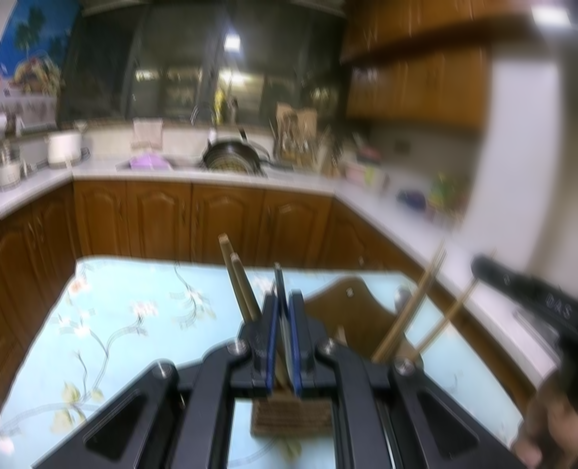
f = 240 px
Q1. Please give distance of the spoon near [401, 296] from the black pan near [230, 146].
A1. 115.2 centimeters

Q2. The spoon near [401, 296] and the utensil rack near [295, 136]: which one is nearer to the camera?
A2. the spoon

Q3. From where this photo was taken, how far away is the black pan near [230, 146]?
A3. 117.3 centimeters

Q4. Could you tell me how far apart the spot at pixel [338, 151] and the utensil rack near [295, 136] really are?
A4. 29.2 centimeters

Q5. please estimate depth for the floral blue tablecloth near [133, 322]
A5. 30.2 centimeters

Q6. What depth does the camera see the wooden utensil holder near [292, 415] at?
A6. 17.7 centimeters

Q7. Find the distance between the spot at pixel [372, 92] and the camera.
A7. 132.3 centimeters

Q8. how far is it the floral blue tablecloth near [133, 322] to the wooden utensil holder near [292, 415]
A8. 27.3 centimeters

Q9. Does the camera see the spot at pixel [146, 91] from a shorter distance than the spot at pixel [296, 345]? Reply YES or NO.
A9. NO

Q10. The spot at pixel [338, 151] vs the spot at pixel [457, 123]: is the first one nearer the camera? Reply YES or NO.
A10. NO

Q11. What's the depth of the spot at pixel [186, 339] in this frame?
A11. 30.9 centimeters

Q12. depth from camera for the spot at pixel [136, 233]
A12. 109.4 centimeters

